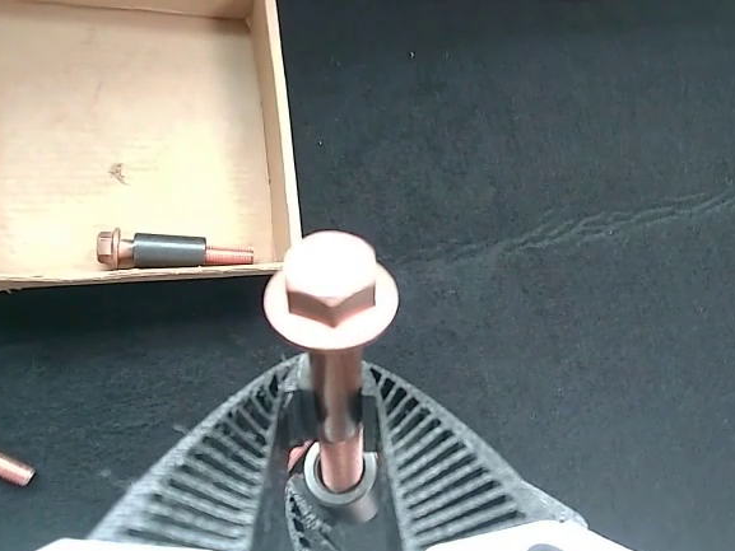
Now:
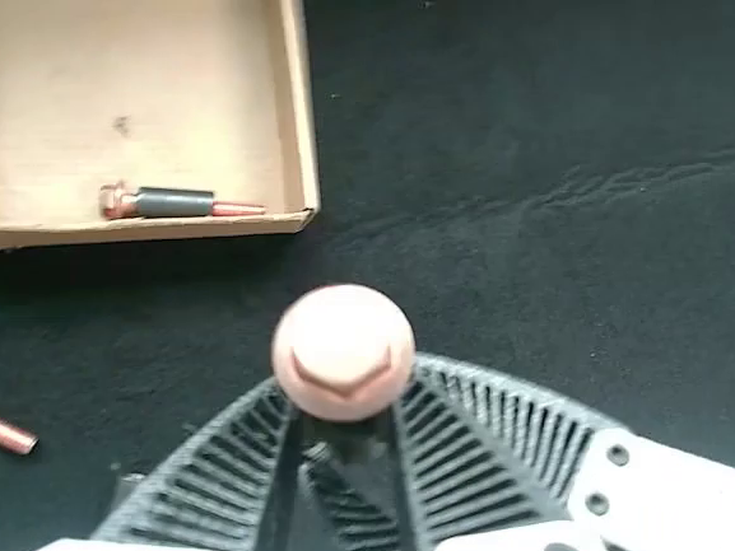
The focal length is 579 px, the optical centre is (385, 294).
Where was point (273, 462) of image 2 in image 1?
on the gripper
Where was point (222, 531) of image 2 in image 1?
on the gripper
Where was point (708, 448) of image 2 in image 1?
out of view
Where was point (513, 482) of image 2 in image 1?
on the gripper
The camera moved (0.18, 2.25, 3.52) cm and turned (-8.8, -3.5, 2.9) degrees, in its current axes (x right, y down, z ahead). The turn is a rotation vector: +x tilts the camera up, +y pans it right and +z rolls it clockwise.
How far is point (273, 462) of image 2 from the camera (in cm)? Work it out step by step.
Match in image 1: it moves with the camera, so can't triangulate
Depth ≈ 10.0 cm
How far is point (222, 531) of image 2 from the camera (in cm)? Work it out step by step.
Match in image 1: it moves with the camera, so can't triangulate
Depth ≈ 8.5 cm
